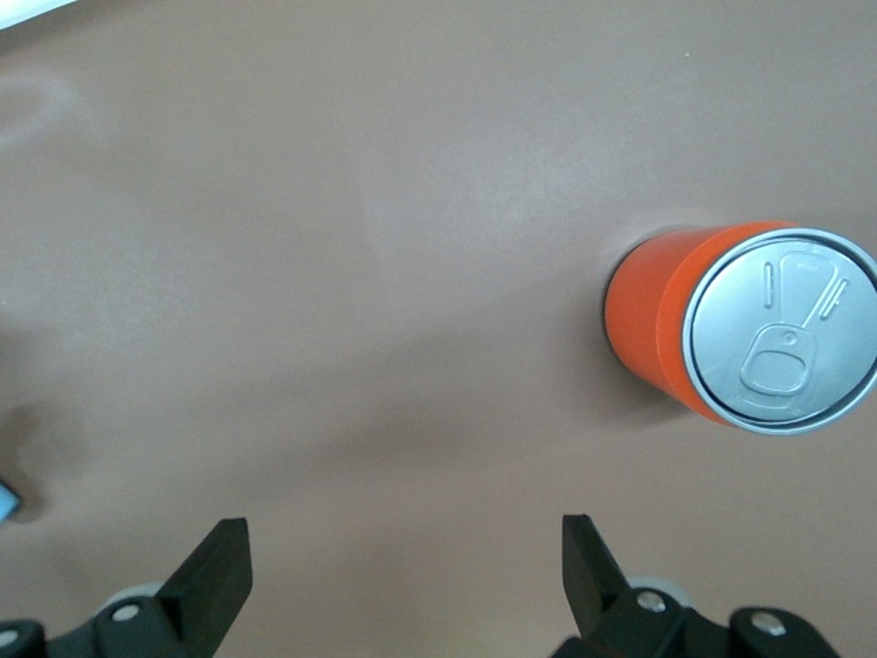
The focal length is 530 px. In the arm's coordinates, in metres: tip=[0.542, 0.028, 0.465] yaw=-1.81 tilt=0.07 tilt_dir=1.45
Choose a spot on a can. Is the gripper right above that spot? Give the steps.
Can: pixel (747, 321)
Spot straight below the gripper: (455, 332)
Error right in the picture ≈ 0.235 m
Error up in the picture ≈ 0.033 m
Picture right, in the arm's axes = (cos(yaw), sin(yaw)) = (cos(-1.81), sin(-1.81)) = (-0.237, -0.972)
Picture up, in the arm's axes = (-sin(yaw), cos(yaw)) = (0.972, -0.237)
Move = error right × picture right + error up × picture up = 0.235 × (-0.237, -0.972) + 0.033 × (0.972, -0.237) = (-0.024, -0.236) m
Goal = tip + move = (0.542, 0.028) + (-0.024, -0.236) = (0.518, -0.208) m
Length of the move = √((-0.024)² + (-0.236)²) = 0.237 m
Lined up (within 0.02 m)? 0.237 ≥ 0.02, so no
